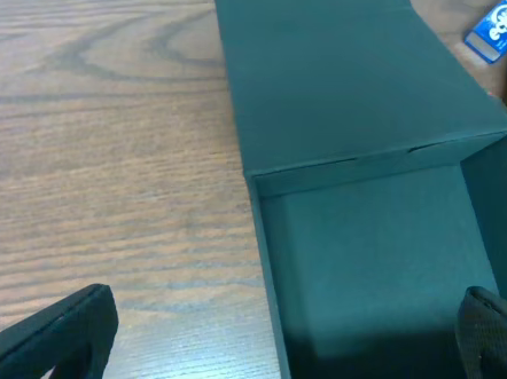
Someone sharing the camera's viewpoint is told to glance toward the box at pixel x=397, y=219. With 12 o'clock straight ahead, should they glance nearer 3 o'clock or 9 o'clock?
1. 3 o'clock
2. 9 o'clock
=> 1.
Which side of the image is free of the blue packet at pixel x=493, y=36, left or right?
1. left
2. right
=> 1.
